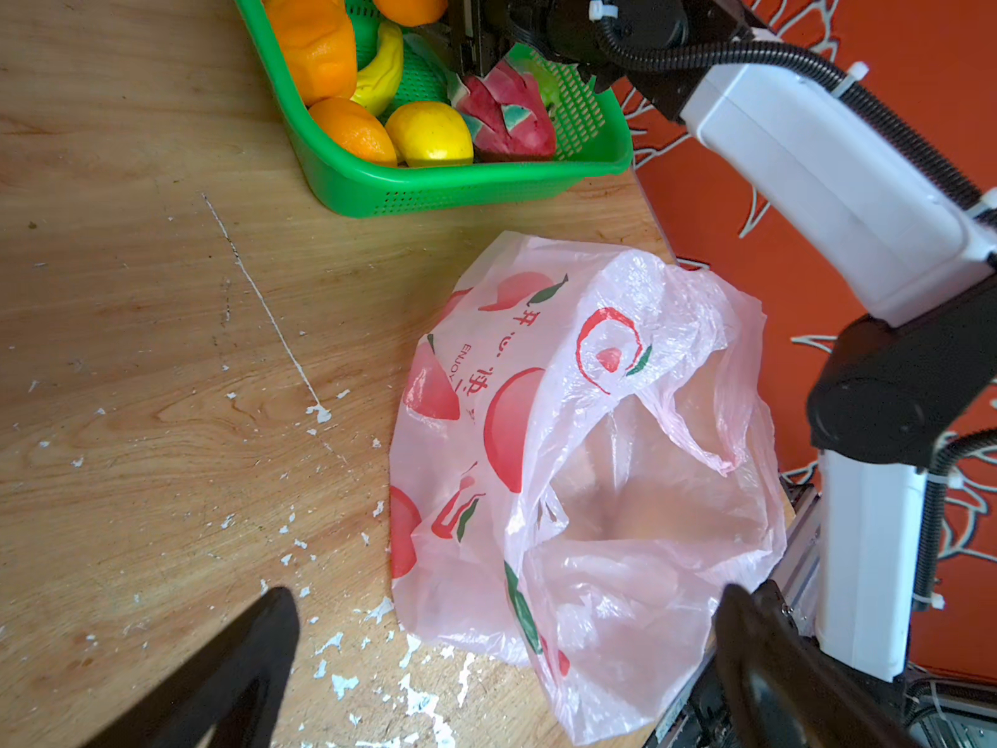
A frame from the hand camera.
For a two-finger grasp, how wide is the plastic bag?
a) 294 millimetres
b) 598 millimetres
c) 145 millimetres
a) 294 millimetres
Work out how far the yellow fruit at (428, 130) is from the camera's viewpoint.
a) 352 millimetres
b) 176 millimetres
a) 352 millimetres
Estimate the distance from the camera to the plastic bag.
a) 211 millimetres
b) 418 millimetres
b) 418 millimetres
